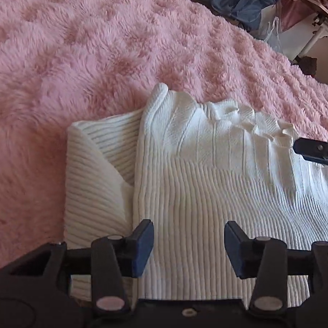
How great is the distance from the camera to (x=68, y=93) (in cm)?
23.0

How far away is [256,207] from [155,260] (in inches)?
4.82

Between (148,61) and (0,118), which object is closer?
(0,118)

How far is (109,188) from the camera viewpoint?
0.593 ft

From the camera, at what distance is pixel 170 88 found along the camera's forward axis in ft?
1.016

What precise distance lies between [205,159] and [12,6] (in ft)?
1.017

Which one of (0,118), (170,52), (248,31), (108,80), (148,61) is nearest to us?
(0,118)

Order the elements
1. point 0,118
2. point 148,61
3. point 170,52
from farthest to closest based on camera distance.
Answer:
1. point 170,52
2. point 148,61
3. point 0,118

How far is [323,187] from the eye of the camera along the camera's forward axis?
312 millimetres

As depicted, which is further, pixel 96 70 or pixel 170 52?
pixel 170 52

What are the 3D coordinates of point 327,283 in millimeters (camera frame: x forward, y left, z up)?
(61, -46, -35)

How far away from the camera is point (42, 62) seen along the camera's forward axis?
235mm

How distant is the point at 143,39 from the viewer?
34.1cm

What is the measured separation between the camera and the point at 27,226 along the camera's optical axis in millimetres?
152

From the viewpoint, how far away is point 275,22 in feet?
3.956

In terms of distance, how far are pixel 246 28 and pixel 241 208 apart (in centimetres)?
126.6

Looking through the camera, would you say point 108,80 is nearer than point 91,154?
No

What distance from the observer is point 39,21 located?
0.885 ft

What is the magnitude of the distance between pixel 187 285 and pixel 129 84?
0.658 ft

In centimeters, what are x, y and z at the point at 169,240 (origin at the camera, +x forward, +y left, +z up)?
(18.4, -0.3, -5.3)

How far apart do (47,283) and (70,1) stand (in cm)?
37.5

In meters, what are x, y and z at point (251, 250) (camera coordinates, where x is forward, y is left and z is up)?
(0.098, -0.034, -0.034)

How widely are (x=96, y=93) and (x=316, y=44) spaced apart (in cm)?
152.4
